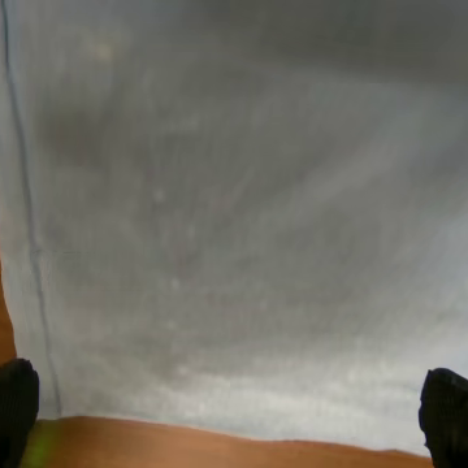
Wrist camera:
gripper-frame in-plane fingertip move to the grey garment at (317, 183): 2.5 centimetres right and 3.2 centimetres up
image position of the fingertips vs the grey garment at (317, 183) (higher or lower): lower
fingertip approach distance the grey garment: 4.4 centimetres
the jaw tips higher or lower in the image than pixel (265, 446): higher
